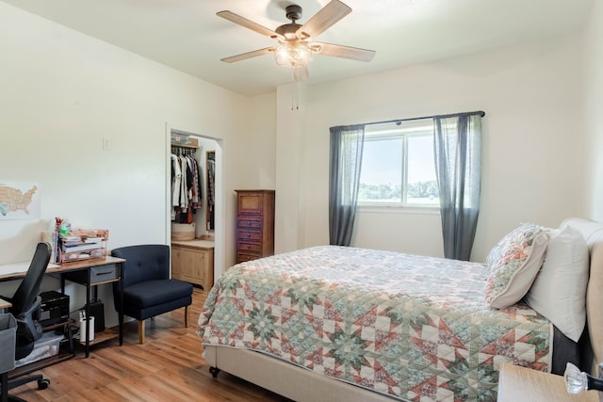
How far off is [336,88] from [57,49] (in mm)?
2927

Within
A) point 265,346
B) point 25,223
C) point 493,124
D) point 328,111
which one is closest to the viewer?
point 265,346

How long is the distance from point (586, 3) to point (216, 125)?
384 cm

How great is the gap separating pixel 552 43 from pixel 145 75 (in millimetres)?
4035

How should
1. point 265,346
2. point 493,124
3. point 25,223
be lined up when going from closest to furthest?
1. point 265,346
2. point 25,223
3. point 493,124

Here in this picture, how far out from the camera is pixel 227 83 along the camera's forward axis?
4297mm

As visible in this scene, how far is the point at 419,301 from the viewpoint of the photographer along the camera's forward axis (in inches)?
67.2

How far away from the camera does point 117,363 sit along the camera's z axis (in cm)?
257

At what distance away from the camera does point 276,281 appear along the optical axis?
2.16 m

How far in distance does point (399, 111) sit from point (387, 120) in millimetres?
169

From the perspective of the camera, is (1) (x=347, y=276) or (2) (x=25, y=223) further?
(2) (x=25, y=223)

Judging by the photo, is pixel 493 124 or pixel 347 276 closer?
pixel 347 276

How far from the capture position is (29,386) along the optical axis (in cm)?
223

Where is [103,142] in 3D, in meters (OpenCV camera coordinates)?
(-1.92, -0.56, 3.15)

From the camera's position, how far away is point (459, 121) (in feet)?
11.1

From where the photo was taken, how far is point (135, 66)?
3412 mm

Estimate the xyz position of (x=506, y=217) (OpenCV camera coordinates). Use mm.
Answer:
(2037, 169, 3246)

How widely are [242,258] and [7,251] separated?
250 centimetres

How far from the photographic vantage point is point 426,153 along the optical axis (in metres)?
3.72

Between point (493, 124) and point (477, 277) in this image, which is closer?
point (477, 277)

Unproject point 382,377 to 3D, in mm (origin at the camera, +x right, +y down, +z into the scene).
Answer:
(419, 921, 1698)

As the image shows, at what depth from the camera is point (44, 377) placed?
2361mm

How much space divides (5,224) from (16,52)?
136 cm
